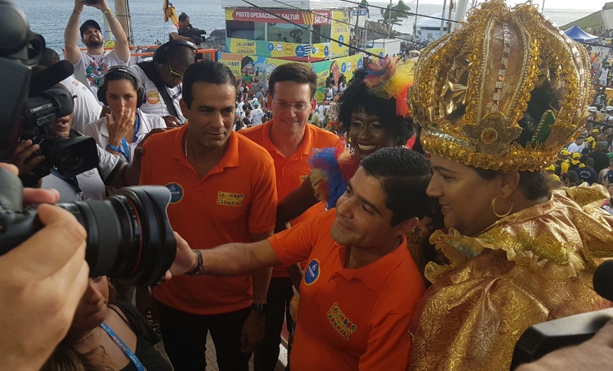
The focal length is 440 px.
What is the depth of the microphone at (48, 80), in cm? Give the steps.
Opposite edges: (29, 86), (72, 65)
Real size parallel to the image plane ~ 16.1 cm
Apparent size = sqrt((72 - 29)**2 + (86 - 65)**2) = 48 px
Depth = focal length * real size / apparent size = 440 * 16.1 / 48 = 147.6 cm
